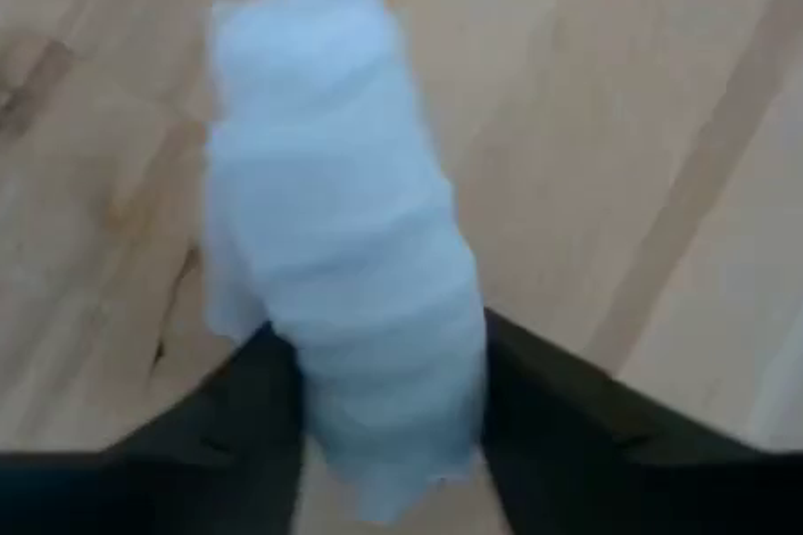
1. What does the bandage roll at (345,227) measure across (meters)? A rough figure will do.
Approx. 0.04 meters
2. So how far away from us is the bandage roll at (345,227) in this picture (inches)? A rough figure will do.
Approx. 3 inches
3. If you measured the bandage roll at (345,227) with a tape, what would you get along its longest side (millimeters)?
Approx. 78 millimeters
